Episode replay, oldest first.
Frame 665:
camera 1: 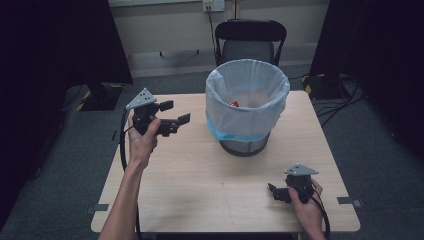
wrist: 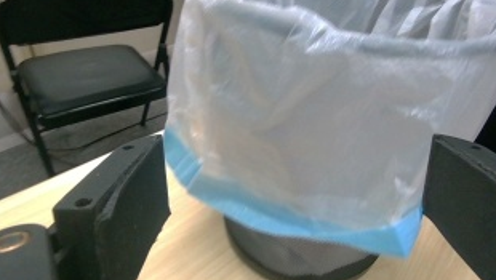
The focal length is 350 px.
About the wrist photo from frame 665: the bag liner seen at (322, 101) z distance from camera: 0.18 metres
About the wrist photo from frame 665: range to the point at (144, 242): 0.09 metres
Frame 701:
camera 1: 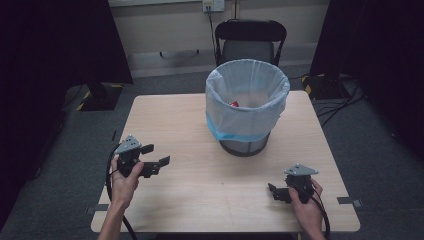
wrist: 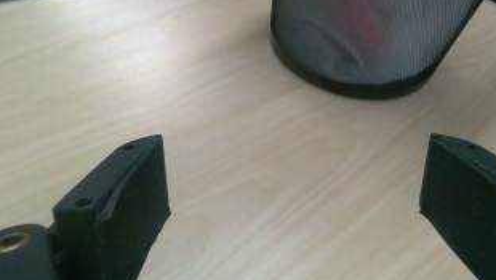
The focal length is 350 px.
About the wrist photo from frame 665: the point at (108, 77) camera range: 1.14 metres
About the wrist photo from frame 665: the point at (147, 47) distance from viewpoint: 1.73 metres
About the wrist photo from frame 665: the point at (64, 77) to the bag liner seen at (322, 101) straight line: 1.13 metres
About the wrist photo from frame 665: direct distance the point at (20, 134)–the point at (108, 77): 0.65 metres
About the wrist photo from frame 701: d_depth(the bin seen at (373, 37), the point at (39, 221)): 0.07 metres
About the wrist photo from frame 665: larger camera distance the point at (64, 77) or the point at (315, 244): The point at (64, 77)
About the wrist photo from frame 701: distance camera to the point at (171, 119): 0.30 metres
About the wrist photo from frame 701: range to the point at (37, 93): 0.30 metres
